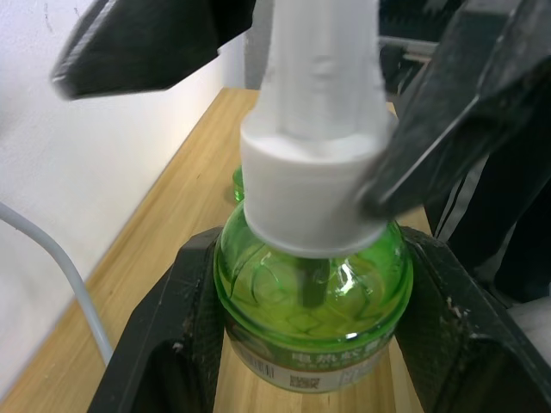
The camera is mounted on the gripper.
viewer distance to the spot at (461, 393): 6.1 centimetres
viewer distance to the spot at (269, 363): 6.8 centimetres
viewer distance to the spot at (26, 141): 22.1 centimetres
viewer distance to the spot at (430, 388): 6.6 centimetres
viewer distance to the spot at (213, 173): 40.7 centimetres
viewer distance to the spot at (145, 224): 33.6 centimetres
